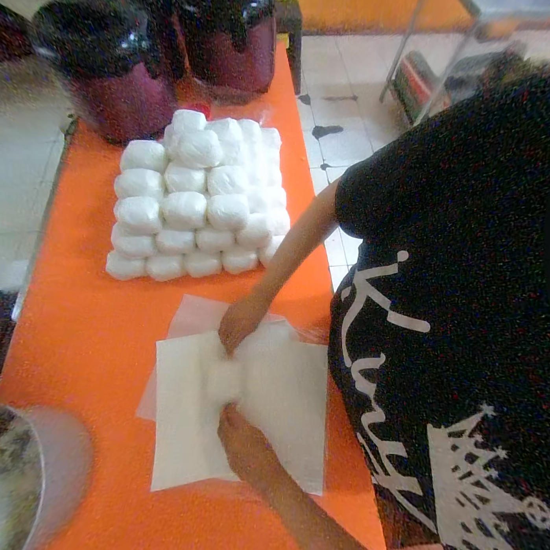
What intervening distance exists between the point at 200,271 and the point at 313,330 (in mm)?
265

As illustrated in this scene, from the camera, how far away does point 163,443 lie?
1.283 feet

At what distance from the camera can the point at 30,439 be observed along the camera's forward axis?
460mm

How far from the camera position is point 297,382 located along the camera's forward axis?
18.29 inches

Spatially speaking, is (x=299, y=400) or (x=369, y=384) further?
(x=299, y=400)

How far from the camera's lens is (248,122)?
0.570m

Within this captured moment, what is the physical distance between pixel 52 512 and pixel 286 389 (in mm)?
427

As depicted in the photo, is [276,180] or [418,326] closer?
[418,326]

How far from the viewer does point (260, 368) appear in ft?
1.553

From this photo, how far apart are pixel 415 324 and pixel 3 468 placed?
2.175ft

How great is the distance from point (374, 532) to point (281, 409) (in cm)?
18.9

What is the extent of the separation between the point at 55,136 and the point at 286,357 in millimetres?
742

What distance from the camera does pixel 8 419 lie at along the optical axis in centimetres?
47.4

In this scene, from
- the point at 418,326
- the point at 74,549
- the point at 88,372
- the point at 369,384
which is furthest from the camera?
the point at 88,372

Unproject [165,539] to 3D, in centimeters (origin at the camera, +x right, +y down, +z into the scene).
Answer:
(-17.8, 43.1, 41.1)

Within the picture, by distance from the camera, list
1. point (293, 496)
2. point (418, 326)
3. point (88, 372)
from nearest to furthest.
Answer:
point (418, 326) → point (293, 496) → point (88, 372)

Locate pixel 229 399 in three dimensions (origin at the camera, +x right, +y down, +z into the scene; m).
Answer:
(-0.079, 0.217, 0.438)

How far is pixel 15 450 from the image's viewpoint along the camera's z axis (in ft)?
1.435

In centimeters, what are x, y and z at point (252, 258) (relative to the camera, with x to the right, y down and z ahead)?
(-4.6, -3.5, 52.4)

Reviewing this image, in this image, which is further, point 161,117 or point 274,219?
point 161,117

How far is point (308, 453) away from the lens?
15.26 inches

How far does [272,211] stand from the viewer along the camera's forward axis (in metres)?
0.541

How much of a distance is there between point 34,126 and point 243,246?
56.5cm
